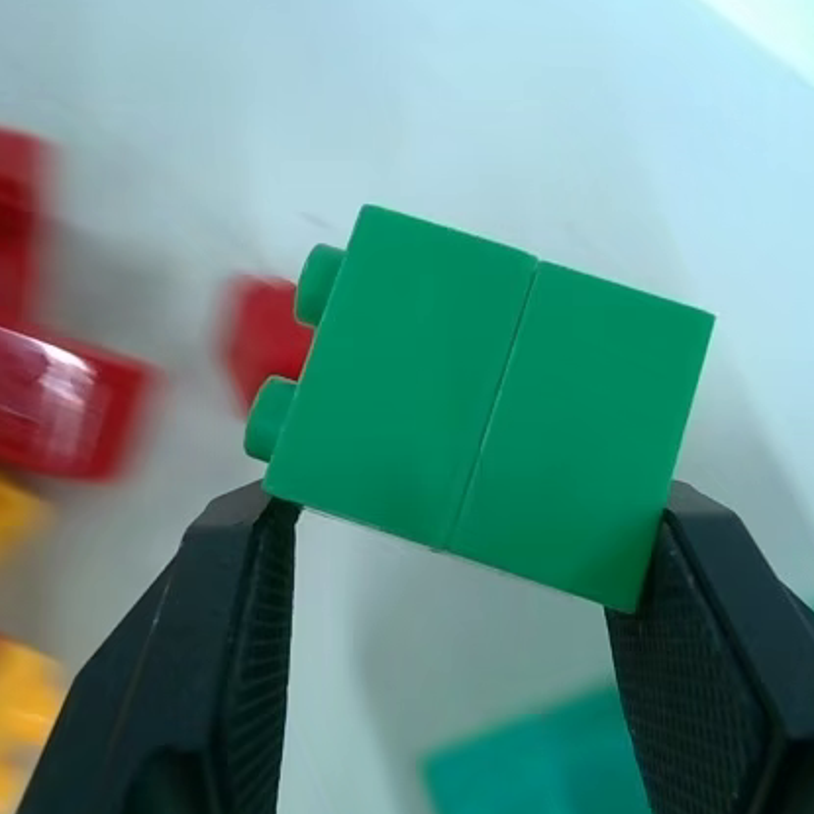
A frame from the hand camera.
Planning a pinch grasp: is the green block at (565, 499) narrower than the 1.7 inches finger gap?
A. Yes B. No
A. Yes
